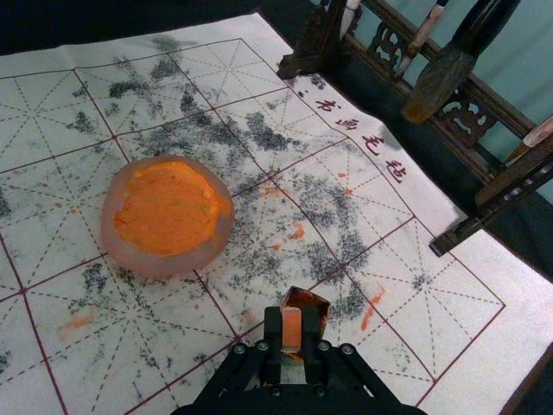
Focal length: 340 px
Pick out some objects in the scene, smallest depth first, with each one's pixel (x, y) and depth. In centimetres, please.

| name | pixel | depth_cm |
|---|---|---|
| calligraphy brush | [542, 131] | 22.9 |
| round dish of orange paint | [162, 215] | 24.4 |
| calligraphy brush | [441, 77] | 25.8 |
| calligraphy brush | [433, 17] | 26.5 |
| dark wooden brush rack | [474, 108] | 28.4 |
| calligraphy practice cloth | [328, 203] | 29.4 |

